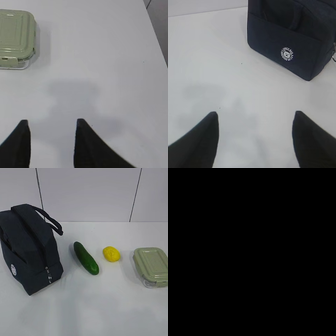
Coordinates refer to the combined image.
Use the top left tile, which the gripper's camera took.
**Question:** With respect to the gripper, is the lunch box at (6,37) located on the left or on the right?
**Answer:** That's left.

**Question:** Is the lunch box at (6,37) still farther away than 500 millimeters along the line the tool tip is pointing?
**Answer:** No.

